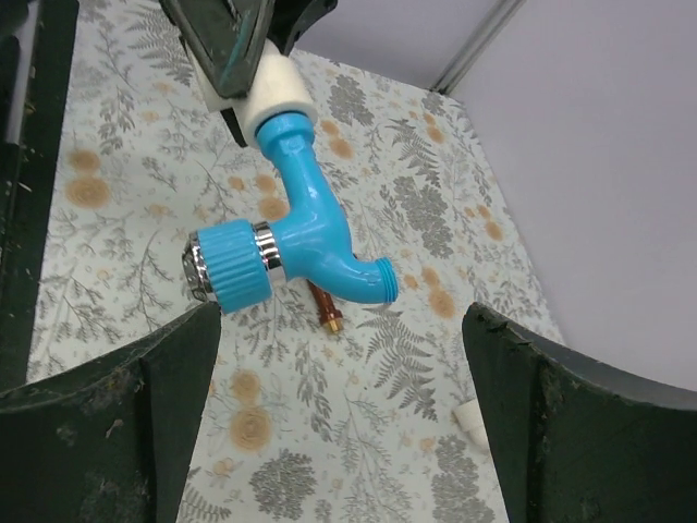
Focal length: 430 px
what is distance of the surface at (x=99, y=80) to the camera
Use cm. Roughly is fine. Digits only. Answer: 51
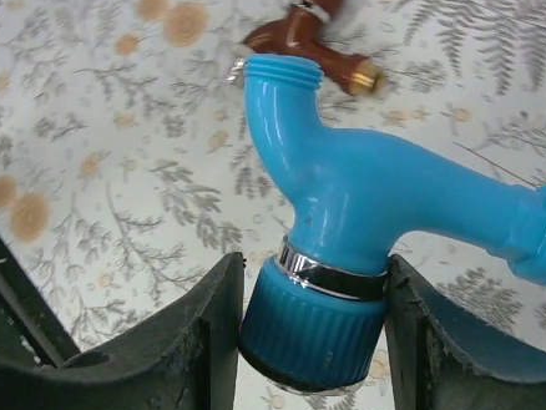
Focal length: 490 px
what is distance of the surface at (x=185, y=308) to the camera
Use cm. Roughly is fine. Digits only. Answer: 10
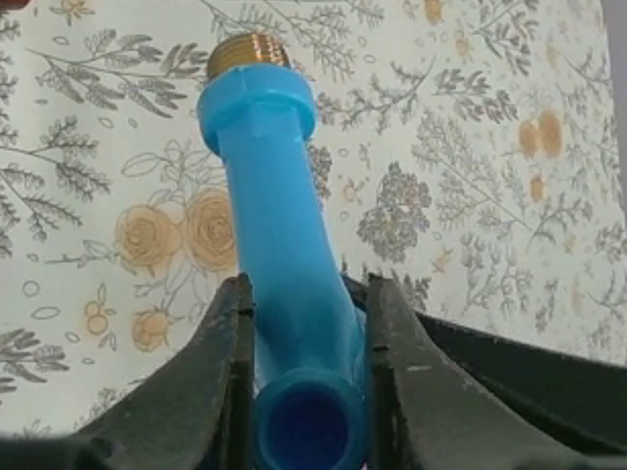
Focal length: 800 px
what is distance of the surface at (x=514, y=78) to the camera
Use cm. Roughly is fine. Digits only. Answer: 59
